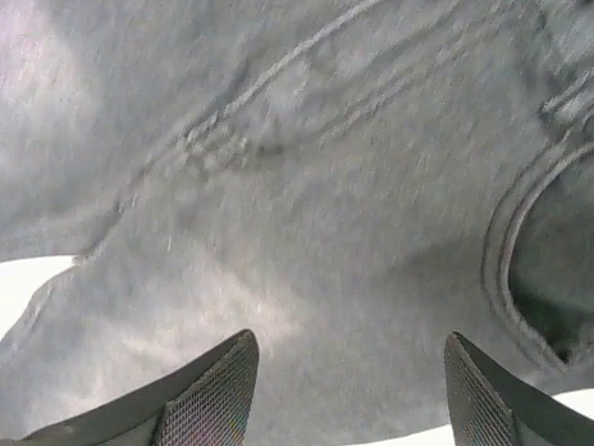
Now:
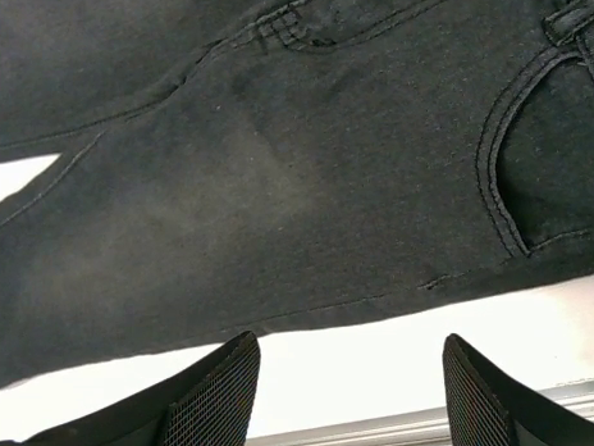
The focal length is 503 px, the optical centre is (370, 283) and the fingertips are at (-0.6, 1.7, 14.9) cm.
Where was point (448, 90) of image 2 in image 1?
[432, 201]
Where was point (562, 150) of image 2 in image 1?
[592, 259]
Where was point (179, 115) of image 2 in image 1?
[130, 256]
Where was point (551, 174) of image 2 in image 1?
[582, 286]
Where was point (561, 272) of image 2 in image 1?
out of view
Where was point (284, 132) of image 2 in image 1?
[249, 260]
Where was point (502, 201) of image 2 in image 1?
[523, 320]
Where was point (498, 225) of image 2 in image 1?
[522, 345]
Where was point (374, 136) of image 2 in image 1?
[353, 258]
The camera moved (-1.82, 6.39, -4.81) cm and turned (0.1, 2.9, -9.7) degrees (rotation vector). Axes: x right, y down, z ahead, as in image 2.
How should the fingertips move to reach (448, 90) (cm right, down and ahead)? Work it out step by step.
Match in image 1: (432, 201)
Lens distortion: small
With the camera's turn undone = (432, 201) rotated by (-0.1, -2.9, 9.7) degrees = (419, 212)
Disparity in y = 212 - 90 = 122 px
Pixels from centre = 212 - 283 = -71 px
Depth = (focal length × move down - pixels from centre × move ahead) / disparity = (503 × 6.39 - (-71) × (-4.81)) / 122 = (3214.17 - 341.51) / 122 = 2872.66 / 122 = 23.5 cm
Right of the camera = (x - centre x) × depth / focal length = (448 - 370) × 23.5 / 503 = 3.6 cm
Down from the camera = (y - centre y) × depth / focal length = (90 - 283) × 23.5 / 503 = -9.0 cm
From the fingertips = (right, down, depth) - fingertips = (3.6, -9.0, 23.5) - (-0.6, 1.7, 14.9) = (4.2, -10.7, 8.6) cm
Between the fingers? no
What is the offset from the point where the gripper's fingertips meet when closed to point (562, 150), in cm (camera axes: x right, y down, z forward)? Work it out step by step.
Match in image 1: (592, 259)
Lens distortion: small
With the camera's turn undone = (592, 259) rotated by (-0.1, -2.9, 9.7) degrees = (563, 295)
Disparity in y = 295 - 150 = 145 px
Pixels from centre = 295 - 283 = 12 px
Depth = (focal length × move down - pixels from centre × move ahead) / disparity = (503 × 6.39 - 12 × (-4.81)) / 145 = (3214.17 - (-57.72)) / 145 = 3271.89 / 145 = 22.6 cm
Right of the camera = (x - centre x) × depth / focal length = (562 - 370) × 22.6 / 503 = 8.6 cm
Down from the camera = (y - centre y) × depth / focal length = (150 - 283) × 22.6 / 503 = -6.0 cm
From the fingertips = (right, down, depth) - fingertips = (8.6, -6.0, 22.6) - (-0.6, 1.7, 14.9) = (9.2, -7.7, 7.7) cm
Between the fingers? no
